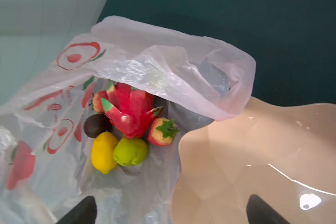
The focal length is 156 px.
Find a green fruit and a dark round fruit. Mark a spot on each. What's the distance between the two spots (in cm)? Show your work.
Green fruit: at (130, 151), depth ~ 30.2 cm
Dark round fruit: at (96, 125), depth ~ 36.5 cm
Offset across the image ~ 10.6 cm
Depth offset = 36.5 - 30.2 = 6.3 cm
Total distance = sqrt(offset across the image**2 + depth offset**2) = sqrt(10.6**2 + 6.3**2) = 12.3 cm
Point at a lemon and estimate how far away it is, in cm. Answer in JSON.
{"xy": [102, 152], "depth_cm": 34.0}
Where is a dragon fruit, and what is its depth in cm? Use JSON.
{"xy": [131, 112], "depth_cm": 28.4}
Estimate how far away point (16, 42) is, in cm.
44.6
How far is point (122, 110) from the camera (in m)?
0.28
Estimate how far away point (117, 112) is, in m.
0.28
